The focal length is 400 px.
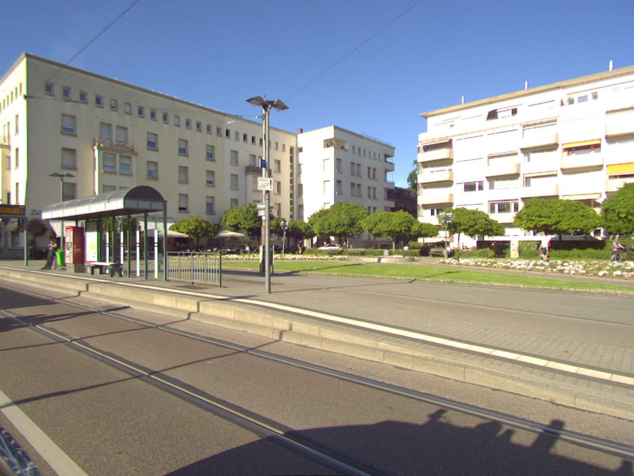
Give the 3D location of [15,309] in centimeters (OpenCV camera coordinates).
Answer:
(-725, 167, 941)

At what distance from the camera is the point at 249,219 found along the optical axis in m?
46.2

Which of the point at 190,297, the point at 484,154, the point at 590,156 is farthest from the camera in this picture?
the point at 484,154

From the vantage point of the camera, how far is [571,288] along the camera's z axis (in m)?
12.0

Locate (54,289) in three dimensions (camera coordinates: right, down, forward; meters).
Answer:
(-8.55, 1.62, 12.73)

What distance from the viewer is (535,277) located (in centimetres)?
1532

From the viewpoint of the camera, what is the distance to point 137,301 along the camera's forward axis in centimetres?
947

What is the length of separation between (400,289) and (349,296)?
285 cm

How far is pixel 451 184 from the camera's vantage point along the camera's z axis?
169 feet

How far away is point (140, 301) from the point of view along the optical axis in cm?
940

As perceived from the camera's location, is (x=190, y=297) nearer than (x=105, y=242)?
Yes

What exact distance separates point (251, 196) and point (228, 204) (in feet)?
12.0

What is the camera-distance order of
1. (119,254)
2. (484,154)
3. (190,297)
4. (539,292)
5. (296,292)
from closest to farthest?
(190,297) → (296,292) → (539,292) → (119,254) → (484,154)

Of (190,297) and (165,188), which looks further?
(165,188)

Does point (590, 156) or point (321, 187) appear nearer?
point (590, 156)

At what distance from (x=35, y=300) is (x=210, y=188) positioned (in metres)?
41.4

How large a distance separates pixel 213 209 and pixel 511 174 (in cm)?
3674

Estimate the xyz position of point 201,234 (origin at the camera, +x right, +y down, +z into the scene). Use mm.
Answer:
(-12220, -363, 41735)

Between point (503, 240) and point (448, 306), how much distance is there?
43.3 m

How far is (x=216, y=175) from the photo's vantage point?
170 ft

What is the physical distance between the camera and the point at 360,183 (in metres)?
64.5

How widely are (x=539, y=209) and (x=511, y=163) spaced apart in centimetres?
2039

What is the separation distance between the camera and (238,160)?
54.7 meters
